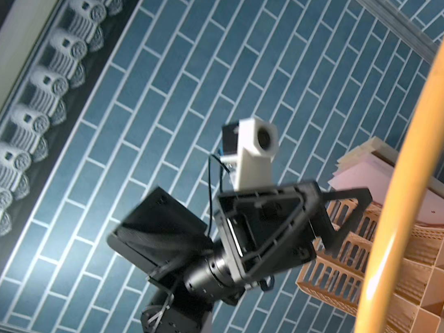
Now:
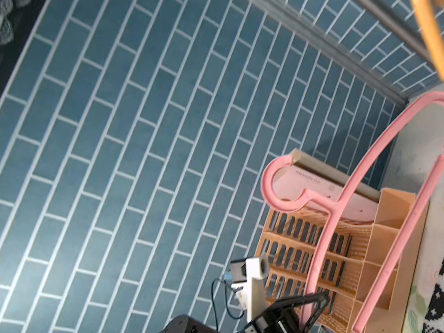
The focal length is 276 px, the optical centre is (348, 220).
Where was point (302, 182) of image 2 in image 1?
[377, 173]
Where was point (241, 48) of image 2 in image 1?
[322, 31]
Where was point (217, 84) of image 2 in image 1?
[296, 66]
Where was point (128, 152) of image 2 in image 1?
[207, 127]
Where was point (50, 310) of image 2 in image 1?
[124, 270]
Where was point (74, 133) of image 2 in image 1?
[162, 104]
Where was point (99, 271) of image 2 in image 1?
hidden
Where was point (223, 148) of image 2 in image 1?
[294, 132]
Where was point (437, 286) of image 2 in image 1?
out of view
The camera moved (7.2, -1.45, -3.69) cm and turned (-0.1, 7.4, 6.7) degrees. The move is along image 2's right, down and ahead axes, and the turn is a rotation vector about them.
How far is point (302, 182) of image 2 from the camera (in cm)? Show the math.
Match in image 1: (377, 173)
Lens distortion: small
Without the rotation = (377, 173) rotated by (0.1, -7.4, -6.7) degrees = (336, 172)
Parallax in x = 336 − 302 = 34 px
Pixels from centre = 336 − 348 = -12 px
Depth = (focal length × move right − pixels from centre × move ahead) / parallax = (276 × 7.2 − (-12) × (-3.69)) / 34 = (1987.2 − 44.28) / 34 = 1942.92 / 34 = 57.1 cm
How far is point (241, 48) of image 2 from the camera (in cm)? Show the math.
Match in image 1: (322, 31)
Lens distortion: small, but non-square pixels can throw off triangulation
Estimated depth ≈ 71.1 cm
